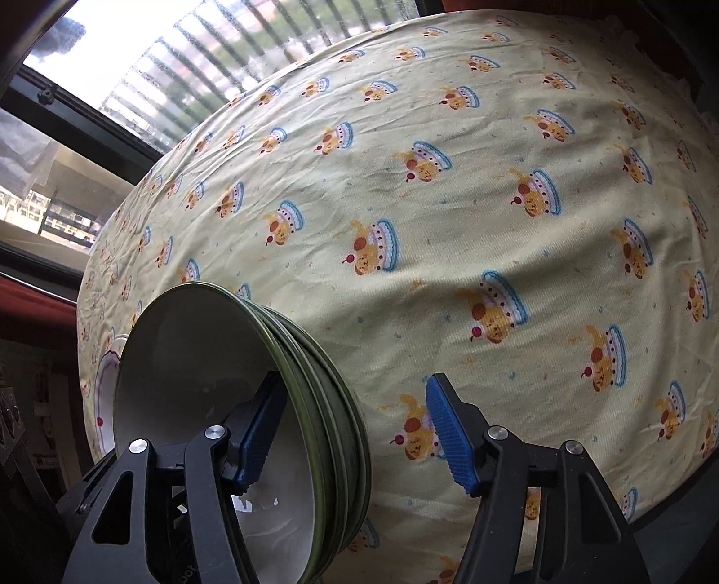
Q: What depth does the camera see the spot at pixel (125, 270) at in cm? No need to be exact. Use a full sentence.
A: The spot at pixel (125, 270) has a depth from the camera of 31cm.
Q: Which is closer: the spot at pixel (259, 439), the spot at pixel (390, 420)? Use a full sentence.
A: Between the spot at pixel (259, 439) and the spot at pixel (390, 420), the one that comes first in depth is the spot at pixel (259, 439).
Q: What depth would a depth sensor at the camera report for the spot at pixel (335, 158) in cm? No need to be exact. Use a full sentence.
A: From the lens, the spot at pixel (335, 158) is about 20cm away.
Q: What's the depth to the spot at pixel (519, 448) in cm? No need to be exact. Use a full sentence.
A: From where the picture was taken, the spot at pixel (519, 448) is about 7cm away.
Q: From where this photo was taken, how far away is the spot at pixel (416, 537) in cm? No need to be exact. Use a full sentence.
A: The estimated depth of the spot at pixel (416, 537) from the camera is 12cm.
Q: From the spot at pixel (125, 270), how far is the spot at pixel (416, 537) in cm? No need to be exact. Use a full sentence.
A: As the crow flies, the spot at pixel (125, 270) to the spot at pixel (416, 537) is 48cm.
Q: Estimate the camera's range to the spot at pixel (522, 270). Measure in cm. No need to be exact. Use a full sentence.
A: The range from the camera to the spot at pixel (522, 270) is 14cm.
